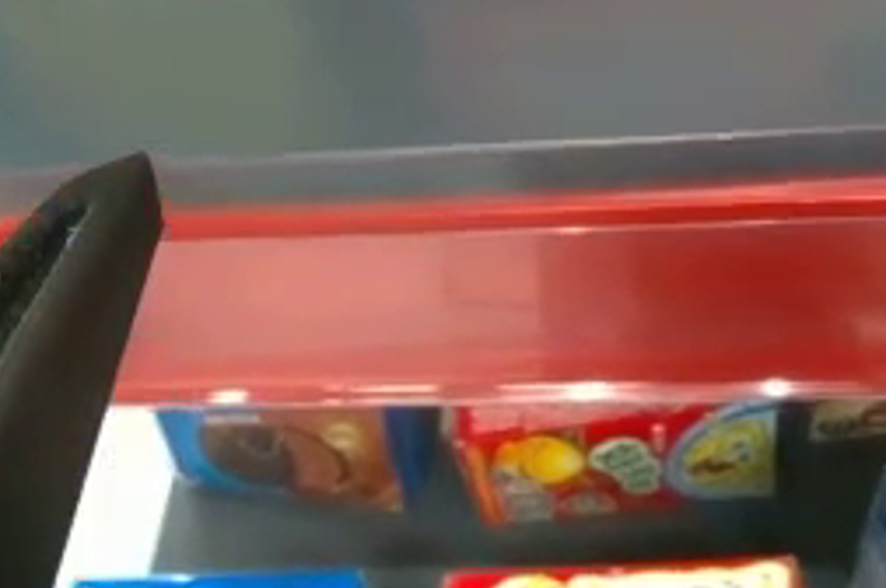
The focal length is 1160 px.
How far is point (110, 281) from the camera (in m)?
0.114
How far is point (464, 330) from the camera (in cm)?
21.1
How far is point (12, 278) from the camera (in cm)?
10.4
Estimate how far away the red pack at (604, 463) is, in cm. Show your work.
Physical size ~ 14.9 cm
Edge pixels: (464, 465), (776, 461)
Apparent size = sqrt((776 - 464)**2 + (465 - 461)**2) = 312 px
Distance = focal length * physical size / apparent size = 1160 * 14.9 / 312 = 55.4 cm
